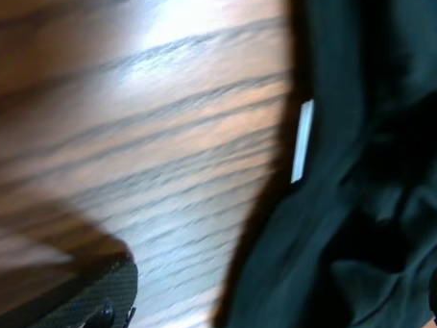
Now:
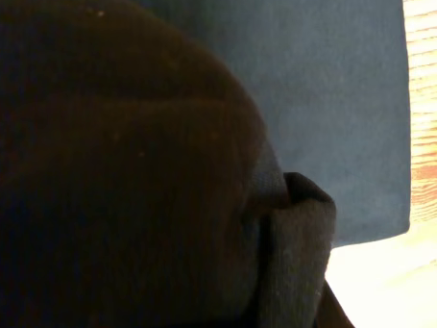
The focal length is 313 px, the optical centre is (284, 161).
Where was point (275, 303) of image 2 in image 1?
on the gripper
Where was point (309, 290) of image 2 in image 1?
on the gripper
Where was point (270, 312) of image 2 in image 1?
on the gripper
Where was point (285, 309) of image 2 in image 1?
on the gripper
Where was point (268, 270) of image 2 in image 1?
on the gripper
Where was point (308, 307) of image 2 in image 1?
on the gripper
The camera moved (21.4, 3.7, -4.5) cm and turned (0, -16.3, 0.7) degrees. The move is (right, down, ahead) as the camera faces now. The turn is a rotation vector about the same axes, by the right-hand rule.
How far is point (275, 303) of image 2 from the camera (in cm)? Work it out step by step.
Same point in image 1: it moves with the camera, so can't triangulate
Depth ≈ 6.4 cm
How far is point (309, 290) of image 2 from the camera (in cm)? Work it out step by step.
Same point in image 1: it moves with the camera, so can't triangulate
Depth ≈ 6.8 cm
